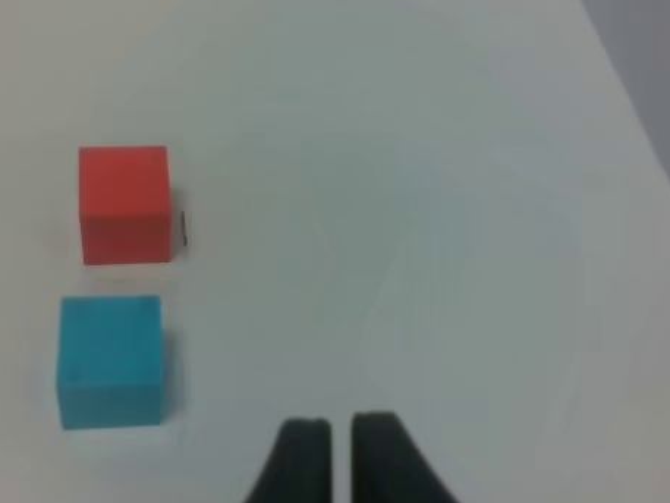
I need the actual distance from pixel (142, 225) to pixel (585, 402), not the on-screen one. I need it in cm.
22.3cm
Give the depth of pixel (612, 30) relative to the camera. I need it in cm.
61.1cm
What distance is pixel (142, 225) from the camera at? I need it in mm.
405mm
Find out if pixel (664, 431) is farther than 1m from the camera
no
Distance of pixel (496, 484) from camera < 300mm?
no
